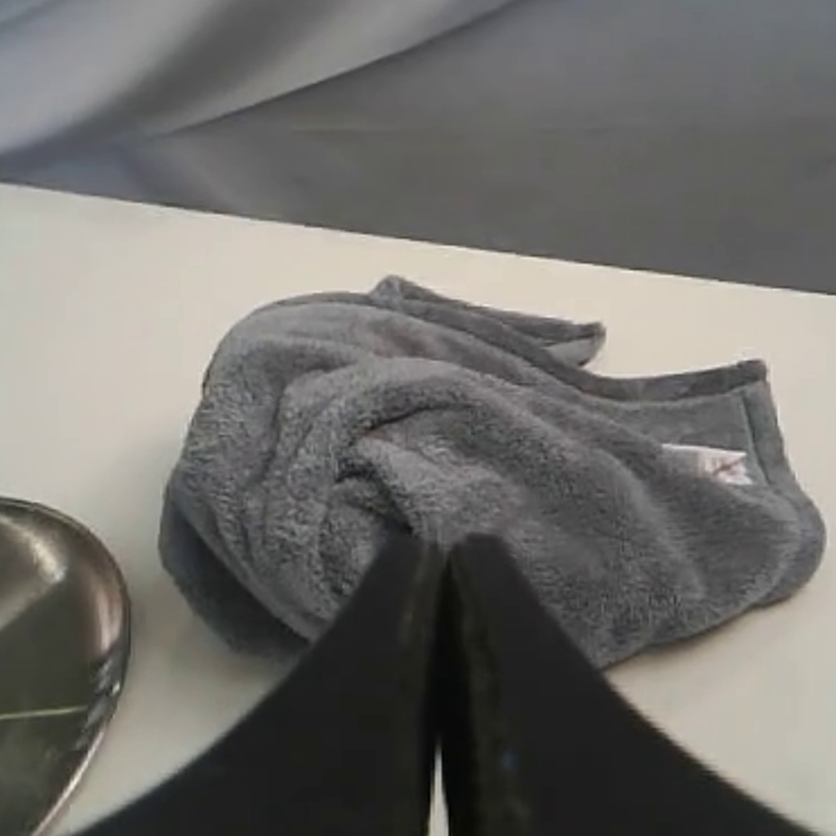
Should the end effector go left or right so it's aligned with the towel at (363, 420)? left
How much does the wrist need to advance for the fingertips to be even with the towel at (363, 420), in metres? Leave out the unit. 0.308
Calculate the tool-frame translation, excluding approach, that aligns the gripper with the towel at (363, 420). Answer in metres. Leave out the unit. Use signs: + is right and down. (-0.024, 0.103)
